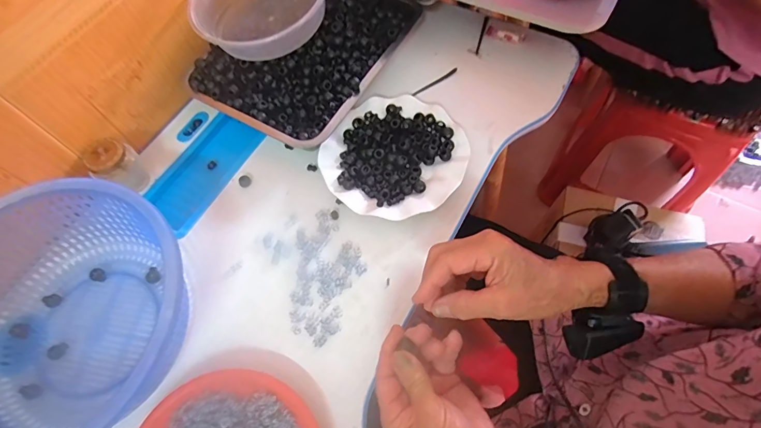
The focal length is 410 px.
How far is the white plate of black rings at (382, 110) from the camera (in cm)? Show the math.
Edge pixels: (317, 155), (469, 155)
Physical size ≈ 20.0 cm
Size in the image = 469 − 317 = 152 px
Depth = focal length × physical size ÷ size in the image = 410 × 20.0 ÷ 152 = 53.9 cm
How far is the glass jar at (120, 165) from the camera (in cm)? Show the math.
Edge pixels: (82, 154), (150, 178)
Physical size ≈ 9.3 cm
Size in the image = √((150 − 82)² + (178 − 154)²) = 72 px
Depth = focal length × physical size ÷ size in the image = 410 × 9.3 ÷ 72 = 53.0 cm
